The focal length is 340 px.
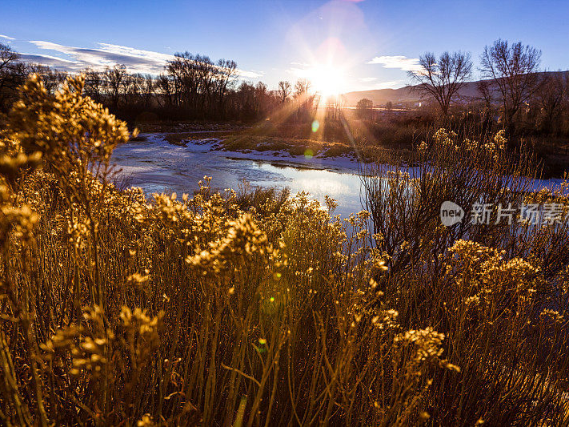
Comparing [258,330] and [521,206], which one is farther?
[521,206]

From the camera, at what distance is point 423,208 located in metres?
5.00

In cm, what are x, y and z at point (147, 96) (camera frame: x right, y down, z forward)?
(-2420, -2073, 6068)

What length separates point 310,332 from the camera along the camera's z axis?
2.82 meters

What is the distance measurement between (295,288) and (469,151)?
4217mm

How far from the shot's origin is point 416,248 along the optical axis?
513 cm

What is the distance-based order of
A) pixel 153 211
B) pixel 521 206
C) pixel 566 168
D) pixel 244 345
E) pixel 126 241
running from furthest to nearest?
1. pixel 566 168
2. pixel 521 206
3. pixel 126 241
4. pixel 153 211
5. pixel 244 345

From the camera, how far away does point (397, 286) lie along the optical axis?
11.9 ft

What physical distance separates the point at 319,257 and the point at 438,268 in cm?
206

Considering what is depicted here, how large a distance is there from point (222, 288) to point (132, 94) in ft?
216

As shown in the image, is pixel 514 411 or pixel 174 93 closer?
pixel 514 411

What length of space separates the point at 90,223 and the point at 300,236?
292cm

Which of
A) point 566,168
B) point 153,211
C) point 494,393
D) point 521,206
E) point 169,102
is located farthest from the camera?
point 169,102

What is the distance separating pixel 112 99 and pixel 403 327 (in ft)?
210

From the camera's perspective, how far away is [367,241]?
7.87m

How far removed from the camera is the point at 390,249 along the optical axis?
5.34m

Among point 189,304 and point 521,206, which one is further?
point 521,206

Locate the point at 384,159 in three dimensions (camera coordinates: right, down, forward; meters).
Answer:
(1.65, -0.90, 5.47)

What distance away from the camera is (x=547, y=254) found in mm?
5070

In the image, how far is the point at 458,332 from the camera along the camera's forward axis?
219cm

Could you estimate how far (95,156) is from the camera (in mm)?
1255

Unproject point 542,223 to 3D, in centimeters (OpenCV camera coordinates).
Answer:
(406, 15, 514)

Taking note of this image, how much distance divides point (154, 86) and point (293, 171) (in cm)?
5336
